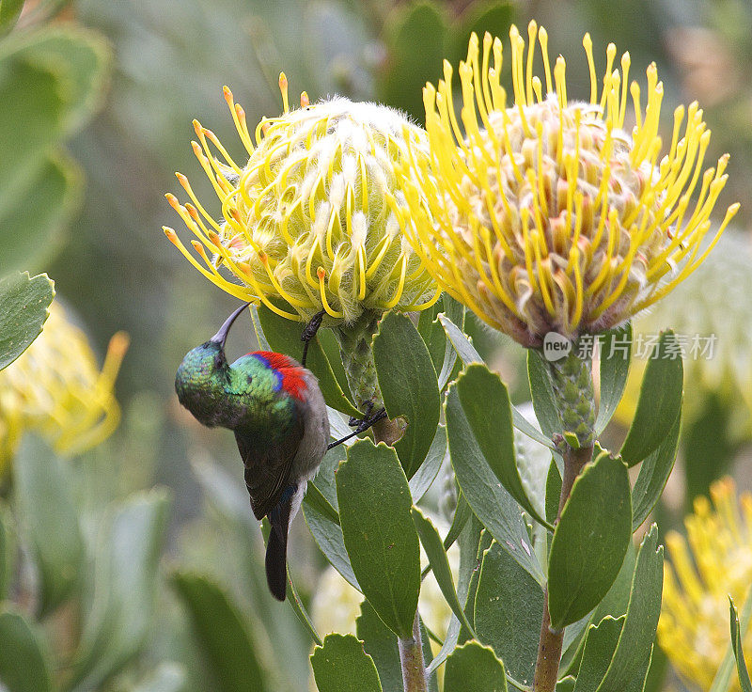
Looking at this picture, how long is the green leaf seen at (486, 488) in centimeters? approx. 6.9 cm
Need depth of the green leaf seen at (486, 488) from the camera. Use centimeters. approx. 47.1 cm
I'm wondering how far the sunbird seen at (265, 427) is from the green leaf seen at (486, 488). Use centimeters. approx. 11.7 cm
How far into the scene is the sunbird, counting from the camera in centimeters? approx. 55.5 cm
